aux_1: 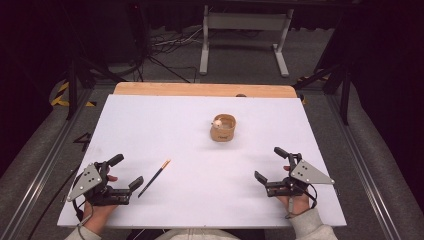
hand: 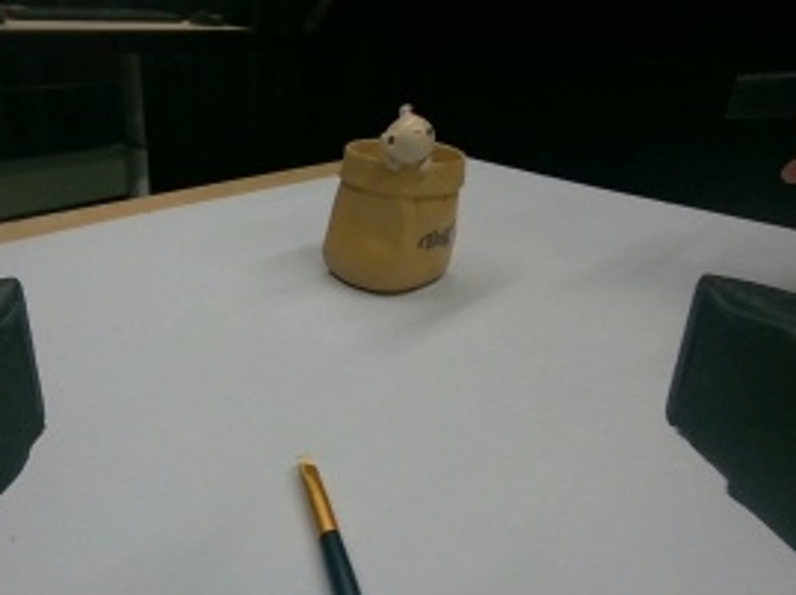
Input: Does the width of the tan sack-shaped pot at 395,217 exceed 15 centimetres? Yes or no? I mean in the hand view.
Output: No.
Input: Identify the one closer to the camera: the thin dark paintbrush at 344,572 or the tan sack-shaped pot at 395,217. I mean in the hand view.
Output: The thin dark paintbrush.
